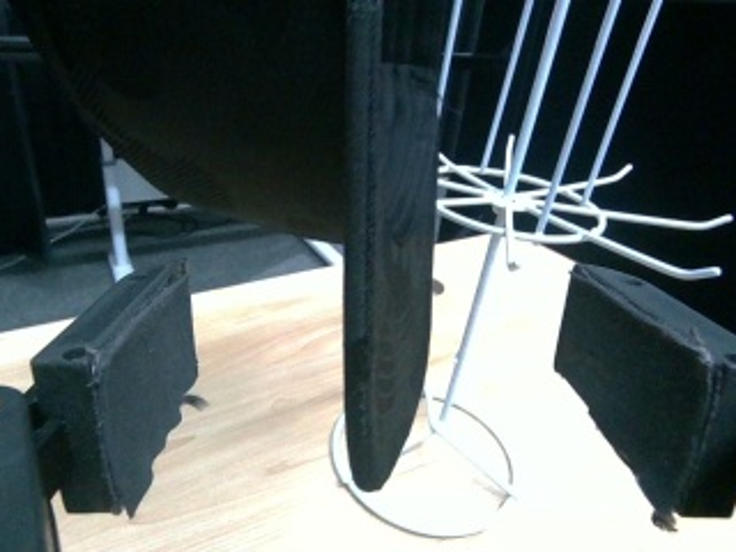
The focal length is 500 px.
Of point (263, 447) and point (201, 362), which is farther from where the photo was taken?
point (201, 362)

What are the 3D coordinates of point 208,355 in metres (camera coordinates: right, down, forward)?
(-0.145, 0.072, 0.441)

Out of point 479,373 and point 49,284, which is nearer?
point 479,373

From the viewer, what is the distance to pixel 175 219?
82.39 inches

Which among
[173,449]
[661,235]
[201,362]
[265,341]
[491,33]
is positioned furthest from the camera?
[491,33]

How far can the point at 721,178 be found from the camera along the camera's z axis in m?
0.910

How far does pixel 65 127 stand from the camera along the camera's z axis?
1717 millimetres

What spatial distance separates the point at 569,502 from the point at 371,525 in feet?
0.473

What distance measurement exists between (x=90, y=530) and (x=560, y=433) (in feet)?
1.149

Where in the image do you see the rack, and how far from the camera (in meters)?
(511, 208), 0.271 meters

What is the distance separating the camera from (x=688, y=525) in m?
0.359

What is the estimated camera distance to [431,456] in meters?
0.377

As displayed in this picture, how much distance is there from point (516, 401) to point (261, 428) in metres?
0.223

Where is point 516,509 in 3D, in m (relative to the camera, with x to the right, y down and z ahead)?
(0.101, 0.160, 0.349)

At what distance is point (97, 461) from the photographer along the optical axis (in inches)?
2.63

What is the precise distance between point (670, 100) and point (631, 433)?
109.1 centimetres

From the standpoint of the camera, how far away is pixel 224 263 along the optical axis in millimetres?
1821

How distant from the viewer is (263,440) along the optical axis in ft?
1.207
